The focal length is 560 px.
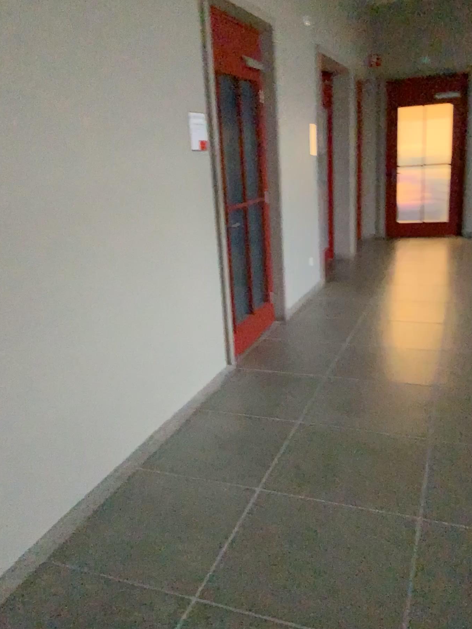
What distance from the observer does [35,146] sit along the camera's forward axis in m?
2.07

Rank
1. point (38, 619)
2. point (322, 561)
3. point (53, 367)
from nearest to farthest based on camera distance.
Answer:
point (38, 619)
point (322, 561)
point (53, 367)

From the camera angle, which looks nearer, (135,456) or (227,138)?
(135,456)

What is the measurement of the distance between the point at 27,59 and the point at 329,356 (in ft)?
9.20

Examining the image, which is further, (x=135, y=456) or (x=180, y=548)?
(x=135, y=456)

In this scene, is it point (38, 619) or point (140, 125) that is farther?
point (140, 125)

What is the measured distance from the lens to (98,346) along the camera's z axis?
2.51m

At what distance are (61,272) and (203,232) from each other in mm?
1387

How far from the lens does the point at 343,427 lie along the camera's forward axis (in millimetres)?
3028

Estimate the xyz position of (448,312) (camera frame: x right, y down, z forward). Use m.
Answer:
(1.88, -0.02, 4.95)

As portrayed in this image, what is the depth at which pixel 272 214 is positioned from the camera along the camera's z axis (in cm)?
475

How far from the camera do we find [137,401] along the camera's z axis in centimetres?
285

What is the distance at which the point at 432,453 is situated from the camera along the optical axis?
8.95 ft

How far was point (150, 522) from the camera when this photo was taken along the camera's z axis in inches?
92.0

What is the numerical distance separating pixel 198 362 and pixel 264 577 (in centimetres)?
168

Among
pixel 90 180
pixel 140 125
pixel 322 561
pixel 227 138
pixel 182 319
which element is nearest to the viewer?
pixel 322 561

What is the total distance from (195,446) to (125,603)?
108 centimetres

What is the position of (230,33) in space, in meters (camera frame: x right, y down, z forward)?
(-0.04, -1.96, 3.88)

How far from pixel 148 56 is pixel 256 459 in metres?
2.08

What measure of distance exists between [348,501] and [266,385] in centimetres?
133

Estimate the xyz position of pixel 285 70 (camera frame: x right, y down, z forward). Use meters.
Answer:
(0.43, -2.13, 4.86)

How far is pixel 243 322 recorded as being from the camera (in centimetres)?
434

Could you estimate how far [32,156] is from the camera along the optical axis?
206 centimetres
